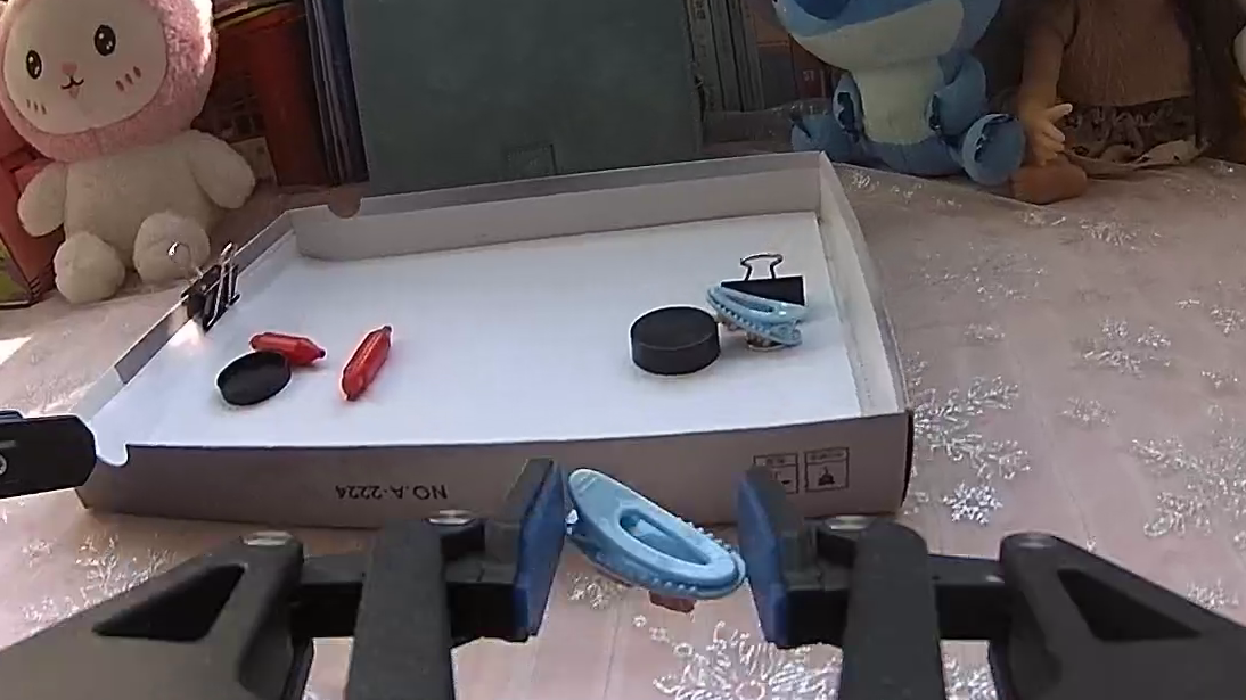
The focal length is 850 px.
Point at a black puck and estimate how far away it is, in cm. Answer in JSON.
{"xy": [673, 340], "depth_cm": 31.3}
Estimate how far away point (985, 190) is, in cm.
43.5
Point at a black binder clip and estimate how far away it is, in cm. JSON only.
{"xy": [212, 295], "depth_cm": 37.2}
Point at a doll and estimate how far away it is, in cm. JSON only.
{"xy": [1123, 17], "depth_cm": 42.0}
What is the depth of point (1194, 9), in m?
0.412
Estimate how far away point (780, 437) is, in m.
0.222
